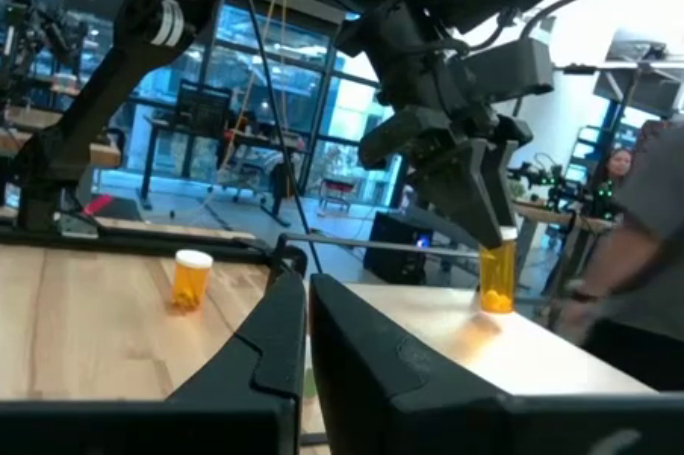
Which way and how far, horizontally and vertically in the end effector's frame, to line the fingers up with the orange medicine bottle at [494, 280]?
The gripper should go 15.1 cm to the right and 10.9 cm down.

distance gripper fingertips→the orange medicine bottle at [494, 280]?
About 28.9 cm straight-line.

